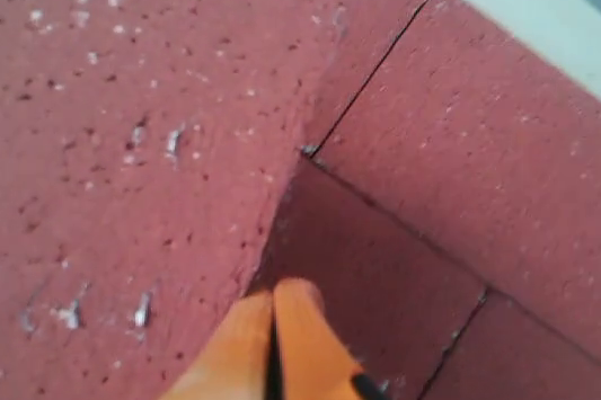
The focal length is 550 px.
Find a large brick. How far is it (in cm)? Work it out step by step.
Pixel: (398, 301)
Endpoints: (274, 224), (444, 346)
Span in the image = √((444 − 274)² + (346 − 224)²) = 209 px
Actual span ≈ 10.1 cm
Distance = focal length × actual span / span in the image = 550 × 10.1 / 209 = 26.6 cm
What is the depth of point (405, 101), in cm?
27.3
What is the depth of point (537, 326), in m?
0.274
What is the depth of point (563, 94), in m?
0.281
